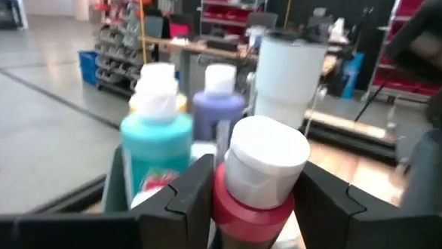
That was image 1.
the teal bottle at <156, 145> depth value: 0.161 m
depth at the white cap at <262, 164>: 0.074 m
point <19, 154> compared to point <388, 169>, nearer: point <388, 169>
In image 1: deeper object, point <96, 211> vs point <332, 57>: point <332, 57>
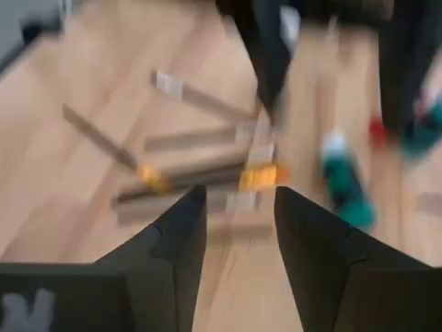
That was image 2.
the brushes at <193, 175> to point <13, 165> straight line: 0.186 m
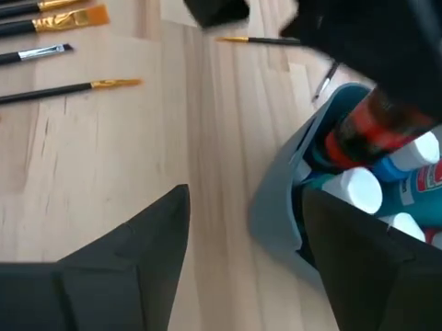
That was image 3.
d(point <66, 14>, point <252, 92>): 0.167 m
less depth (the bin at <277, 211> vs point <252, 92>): the bin at <277, 211>
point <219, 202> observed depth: 0.239 m
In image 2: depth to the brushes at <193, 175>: 0.310 m
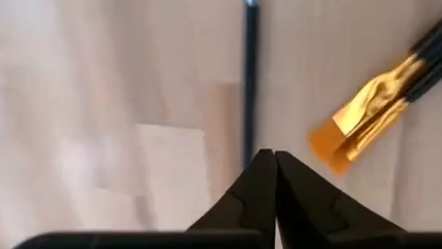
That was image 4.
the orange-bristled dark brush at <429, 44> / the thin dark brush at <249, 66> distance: 0.071 m
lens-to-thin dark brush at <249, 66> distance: 0.147 m
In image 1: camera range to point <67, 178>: 1.605 m
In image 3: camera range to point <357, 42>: 0.121 m
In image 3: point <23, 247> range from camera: 0.180 m
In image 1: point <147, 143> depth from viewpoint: 0.160 m
